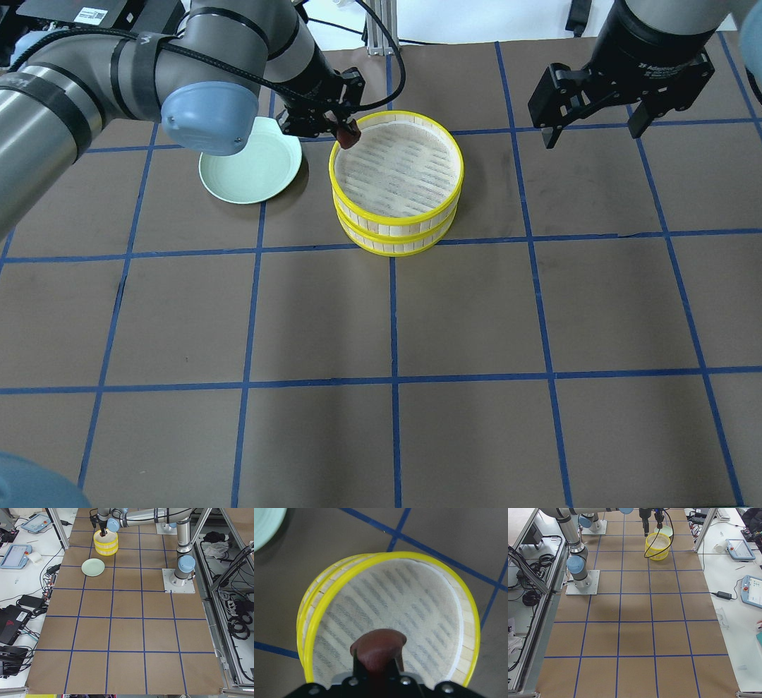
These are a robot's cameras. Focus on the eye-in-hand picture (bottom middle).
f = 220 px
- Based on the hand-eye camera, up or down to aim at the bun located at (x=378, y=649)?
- up
